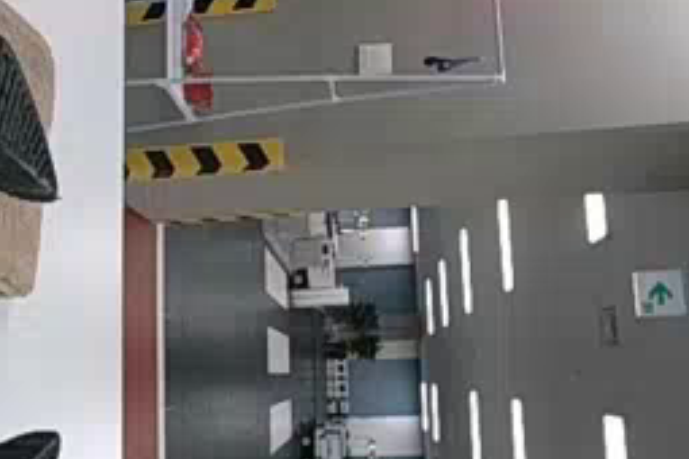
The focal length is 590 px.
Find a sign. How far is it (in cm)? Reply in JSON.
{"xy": [660, 284], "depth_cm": 283.4}
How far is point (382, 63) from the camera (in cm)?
220.8
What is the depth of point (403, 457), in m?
11.464
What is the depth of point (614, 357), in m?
3.779
